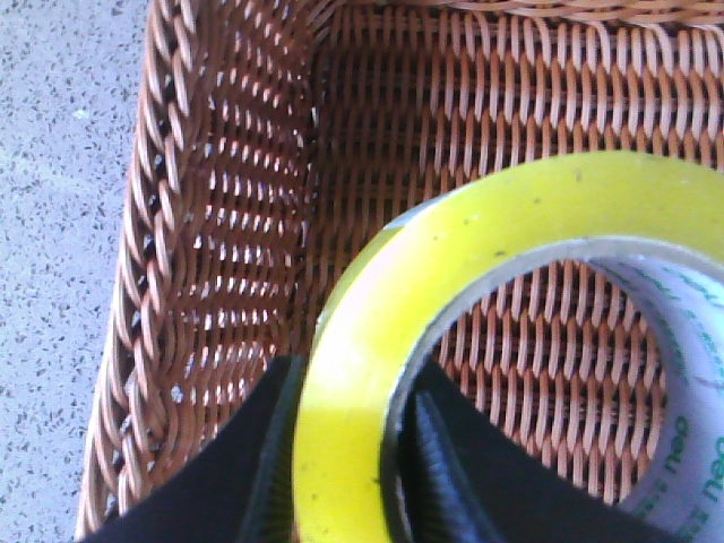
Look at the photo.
Question: Out of the spot at pixel <560, 372> and the spot at pixel <3, 98>, which one is the farther away?
Answer: the spot at pixel <3, 98>

Question: What's the spatial distance between the spot at pixel <681, 122> and the spot at pixel <560, 372>?
Answer: 3.9 inches

Question: distance from camera to the spot at pixel <602, 255>?
Answer: 3.5 inches

Question: Is the spot at pixel <510, 132> set back farther from the camera than the spot at pixel <190, 118>? Reply YES or NO.
Answer: YES

